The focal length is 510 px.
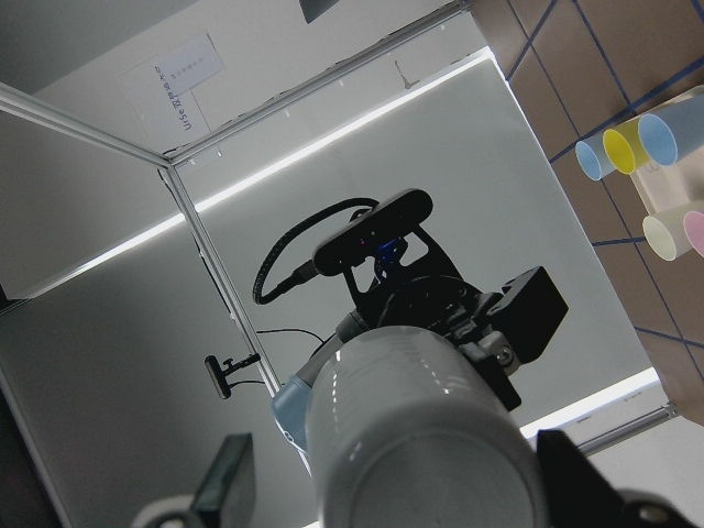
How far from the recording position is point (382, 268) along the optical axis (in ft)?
1.130

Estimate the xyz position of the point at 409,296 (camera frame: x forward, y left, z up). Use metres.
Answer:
(0.308, -0.033, -0.020)

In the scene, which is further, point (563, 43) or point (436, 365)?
point (563, 43)

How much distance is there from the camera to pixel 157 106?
8.599ft

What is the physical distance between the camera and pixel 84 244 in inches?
102.92

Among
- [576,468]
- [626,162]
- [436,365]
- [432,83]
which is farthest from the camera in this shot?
[432,83]

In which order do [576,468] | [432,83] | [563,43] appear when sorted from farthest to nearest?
[432,83]
[563,43]
[576,468]

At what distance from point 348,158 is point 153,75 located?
1.116m

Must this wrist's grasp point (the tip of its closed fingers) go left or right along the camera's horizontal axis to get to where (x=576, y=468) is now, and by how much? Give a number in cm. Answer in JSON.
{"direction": "right", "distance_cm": 4.2}

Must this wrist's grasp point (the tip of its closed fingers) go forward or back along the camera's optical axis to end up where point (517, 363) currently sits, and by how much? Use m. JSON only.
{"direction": "forward", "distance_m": 0.066}

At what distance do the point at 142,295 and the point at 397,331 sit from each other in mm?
2615

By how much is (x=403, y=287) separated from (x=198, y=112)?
2.559 meters

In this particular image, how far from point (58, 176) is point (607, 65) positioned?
8.605ft

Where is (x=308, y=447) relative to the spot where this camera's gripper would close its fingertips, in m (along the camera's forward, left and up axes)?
(0.014, 0.027, -0.005)

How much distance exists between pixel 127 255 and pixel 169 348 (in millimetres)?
515

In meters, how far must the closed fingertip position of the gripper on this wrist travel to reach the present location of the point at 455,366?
0.033

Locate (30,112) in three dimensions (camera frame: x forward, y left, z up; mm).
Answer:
(850, 541, 253)

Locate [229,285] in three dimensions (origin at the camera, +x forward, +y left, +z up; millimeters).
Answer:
(1405, 343, -59)

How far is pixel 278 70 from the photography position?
255.8 cm

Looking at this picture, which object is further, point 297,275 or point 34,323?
point 34,323

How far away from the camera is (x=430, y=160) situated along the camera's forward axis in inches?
94.88

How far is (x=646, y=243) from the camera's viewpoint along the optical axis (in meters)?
1.030

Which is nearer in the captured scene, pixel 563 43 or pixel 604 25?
pixel 604 25

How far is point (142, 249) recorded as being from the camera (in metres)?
2.575

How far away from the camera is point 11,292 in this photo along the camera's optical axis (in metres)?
2.657

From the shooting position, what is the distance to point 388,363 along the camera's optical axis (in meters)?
0.170

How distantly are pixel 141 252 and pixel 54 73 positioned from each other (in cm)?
107.0
